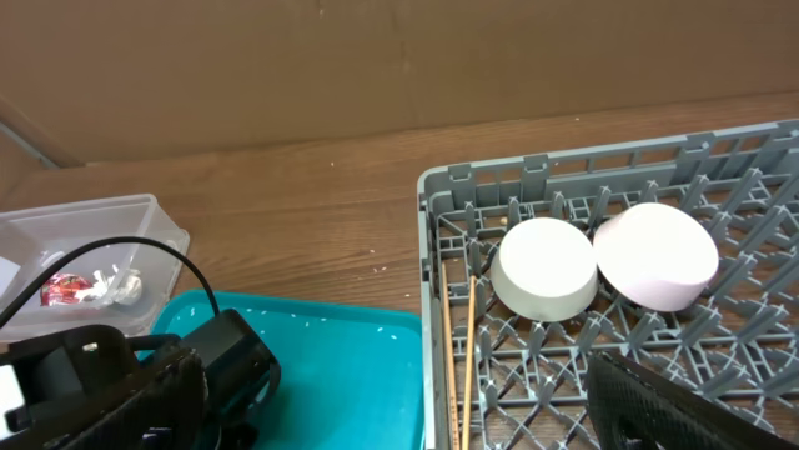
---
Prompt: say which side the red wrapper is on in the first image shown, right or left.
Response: left

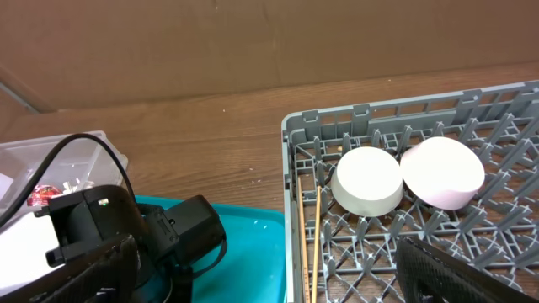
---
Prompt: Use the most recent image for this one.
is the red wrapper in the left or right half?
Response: left

